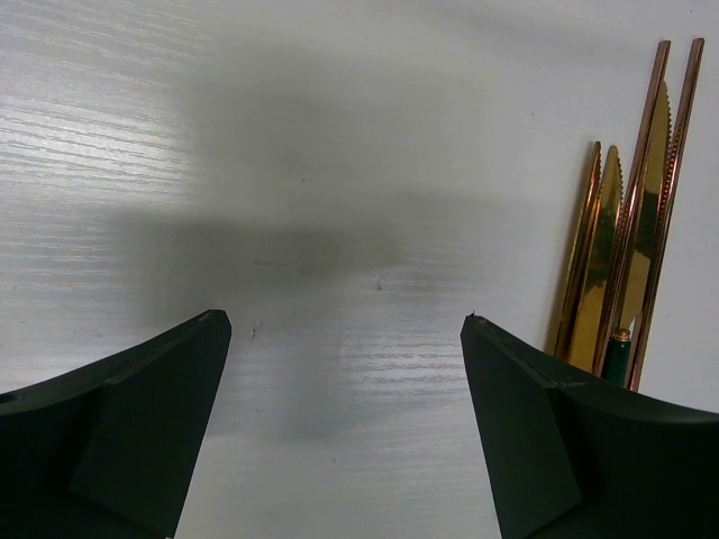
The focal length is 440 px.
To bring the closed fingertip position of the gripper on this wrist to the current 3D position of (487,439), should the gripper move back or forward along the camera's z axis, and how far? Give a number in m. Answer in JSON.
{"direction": "back", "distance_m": 0.026}

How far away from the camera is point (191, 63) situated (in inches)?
5.29

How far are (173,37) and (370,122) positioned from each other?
6.7cm

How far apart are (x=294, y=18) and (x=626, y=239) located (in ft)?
0.55

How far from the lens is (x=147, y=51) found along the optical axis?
5.13 inches

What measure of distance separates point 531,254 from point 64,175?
175 millimetres

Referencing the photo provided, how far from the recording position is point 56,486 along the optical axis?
6.7cm

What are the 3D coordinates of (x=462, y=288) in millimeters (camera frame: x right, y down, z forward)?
(43, 6, 184)

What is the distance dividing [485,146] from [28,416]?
0.16 m

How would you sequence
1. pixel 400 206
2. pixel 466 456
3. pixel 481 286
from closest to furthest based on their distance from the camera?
pixel 400 206
pixel 481 286
pixel 466 456

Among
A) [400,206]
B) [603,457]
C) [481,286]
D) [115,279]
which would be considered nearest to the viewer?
[603,457]

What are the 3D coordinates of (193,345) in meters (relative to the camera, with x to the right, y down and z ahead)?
(-0.046, 0.020, 0.122)

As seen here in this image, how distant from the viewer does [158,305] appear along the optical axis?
151 mm

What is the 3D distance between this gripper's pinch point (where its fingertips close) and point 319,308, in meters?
0.02

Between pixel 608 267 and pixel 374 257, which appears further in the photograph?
pixel 608 267

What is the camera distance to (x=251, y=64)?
0.457 feet

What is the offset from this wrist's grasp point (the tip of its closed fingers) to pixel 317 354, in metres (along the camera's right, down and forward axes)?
(-0.010, 0.015, 0.023)

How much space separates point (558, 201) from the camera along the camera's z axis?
0.19m

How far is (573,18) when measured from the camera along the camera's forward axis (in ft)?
0.54

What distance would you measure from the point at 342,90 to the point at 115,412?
0.387 ft

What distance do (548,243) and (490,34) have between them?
8.7cm

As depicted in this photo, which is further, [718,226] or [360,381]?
[718,226]

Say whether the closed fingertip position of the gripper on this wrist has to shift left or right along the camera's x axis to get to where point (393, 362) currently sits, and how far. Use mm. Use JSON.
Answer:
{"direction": "right", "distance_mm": 20}

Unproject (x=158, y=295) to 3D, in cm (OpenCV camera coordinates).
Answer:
(-6.8, 0.8, 15.0)

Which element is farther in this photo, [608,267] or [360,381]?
[608,267]

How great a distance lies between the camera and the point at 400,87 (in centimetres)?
15.5

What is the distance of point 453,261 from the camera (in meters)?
0.18
